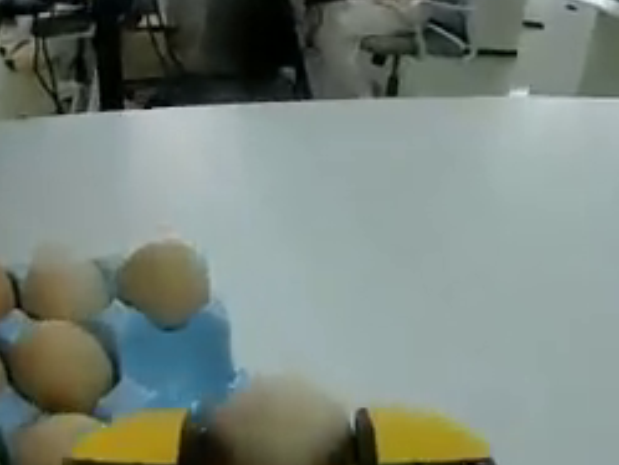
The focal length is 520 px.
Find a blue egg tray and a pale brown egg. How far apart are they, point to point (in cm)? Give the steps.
Blue egg tray: at (185, 366), depth ≈ 20.9 cm
Pale brown egg: at (162, 279), depth ≈ 22.2 cm
Offset in the image plane ≈ 3.8 cm
Depth offset = 22.2 − 20.9 = 1.3 cm
Straight-line distance = √(offset in the image plane² + depth offset²) = √(3.8² + 1.3²) = 4.0 cm
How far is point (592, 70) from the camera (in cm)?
248.9
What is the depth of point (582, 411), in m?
0.215
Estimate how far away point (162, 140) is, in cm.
45.2
